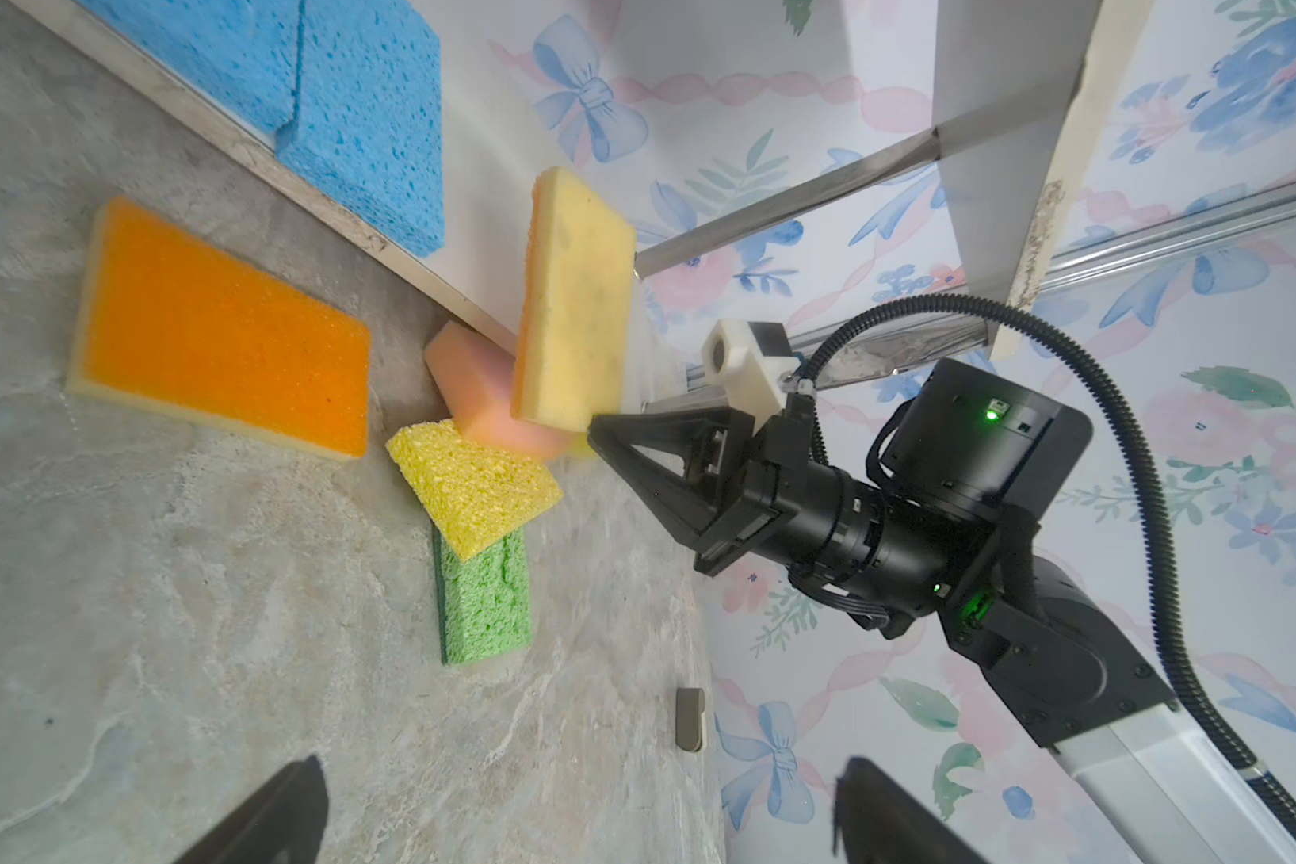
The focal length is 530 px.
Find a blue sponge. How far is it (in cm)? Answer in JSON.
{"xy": [361, 141], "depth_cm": 22.7}
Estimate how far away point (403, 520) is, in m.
0.32
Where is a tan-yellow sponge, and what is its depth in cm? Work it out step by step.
Pixel: (483, 487)
Opposite edges: (442, 421), (513, 529)
Size in pixels = √((513 - 442)² + (529 - 421)²) = 129 px
Real size ≈ 7.6 cm
Distance from the camera = focal length · real size / size in pixels = 530 · 7.6 / 129 = 31.2 cm
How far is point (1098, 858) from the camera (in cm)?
56.5
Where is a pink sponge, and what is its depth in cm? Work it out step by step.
Pixel: (467, 362)
Opposite edges: (437, 334), (534, 456)
Size in pixels = √((534 - 437)² + (456 - 334)²) = 156 px
Real size ≈ 10.0 cm
Distance from the camera = focal length · real size / size in pixels = 530 · 10.0 / 156 = 34.0 cm
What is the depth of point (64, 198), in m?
0.20
